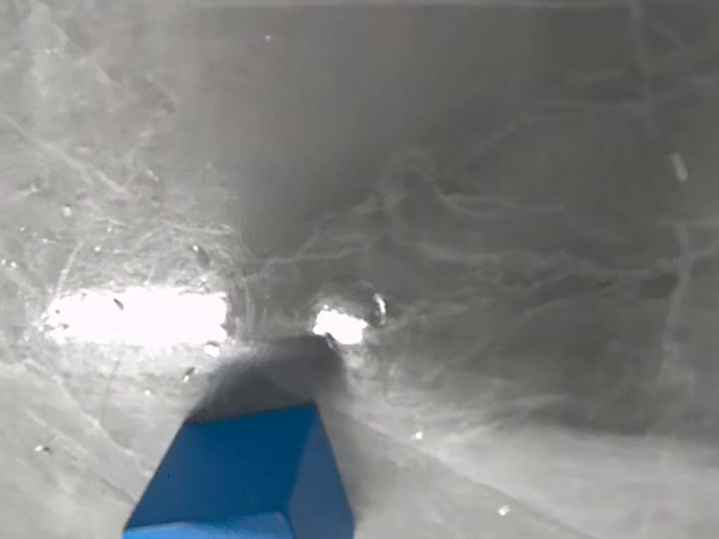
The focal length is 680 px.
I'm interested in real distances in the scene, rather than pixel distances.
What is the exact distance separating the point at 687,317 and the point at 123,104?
0.098 metres

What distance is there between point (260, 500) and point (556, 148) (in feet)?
0.226

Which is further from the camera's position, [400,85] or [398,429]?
[398,429]

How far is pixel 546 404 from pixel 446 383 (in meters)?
0.017

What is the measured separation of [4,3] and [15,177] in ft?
0.096

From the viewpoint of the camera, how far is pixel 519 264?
0.119m

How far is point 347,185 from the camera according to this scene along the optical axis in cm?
11.6

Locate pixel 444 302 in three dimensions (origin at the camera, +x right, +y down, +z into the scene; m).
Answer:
(0.013, 0.005, 0.122)

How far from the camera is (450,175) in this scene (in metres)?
0.115

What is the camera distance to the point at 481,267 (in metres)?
0.120

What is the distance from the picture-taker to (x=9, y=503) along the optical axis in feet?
0.476

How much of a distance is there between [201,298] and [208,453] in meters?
0.027

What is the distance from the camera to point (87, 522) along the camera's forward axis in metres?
0.145

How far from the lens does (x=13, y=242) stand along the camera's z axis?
123 millimetres

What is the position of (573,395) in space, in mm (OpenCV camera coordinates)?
(35, 20, 127)

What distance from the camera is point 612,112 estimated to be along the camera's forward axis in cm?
11.0

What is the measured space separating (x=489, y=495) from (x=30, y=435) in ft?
0.310

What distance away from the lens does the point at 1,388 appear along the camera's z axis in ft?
0.442

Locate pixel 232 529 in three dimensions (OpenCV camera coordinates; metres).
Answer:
(-0.020, 0.038, 0.106)
